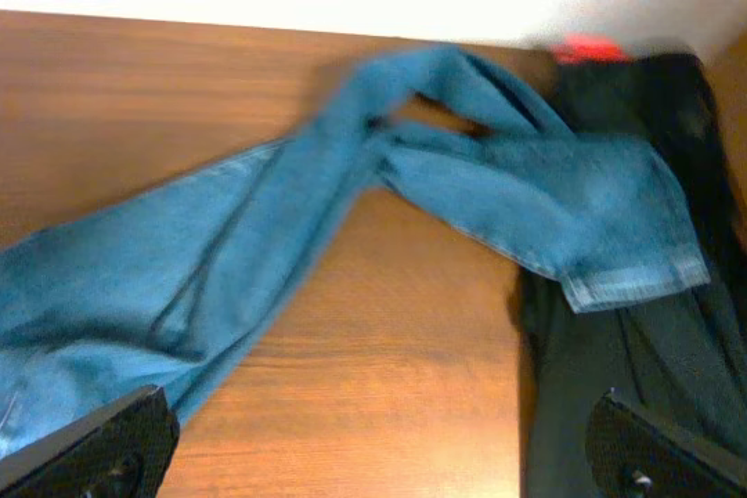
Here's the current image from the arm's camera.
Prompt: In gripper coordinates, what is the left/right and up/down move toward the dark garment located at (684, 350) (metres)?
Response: 0.290m right; 0.196m down.

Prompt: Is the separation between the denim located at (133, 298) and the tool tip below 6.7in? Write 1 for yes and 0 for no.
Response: 0

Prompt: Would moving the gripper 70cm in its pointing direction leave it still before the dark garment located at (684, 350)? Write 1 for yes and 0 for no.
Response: 0

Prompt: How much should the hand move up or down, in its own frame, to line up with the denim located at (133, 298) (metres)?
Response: 0.141m down.

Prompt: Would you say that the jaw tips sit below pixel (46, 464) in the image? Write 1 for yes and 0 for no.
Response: 0.

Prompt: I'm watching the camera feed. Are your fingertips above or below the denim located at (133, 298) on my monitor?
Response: Below.

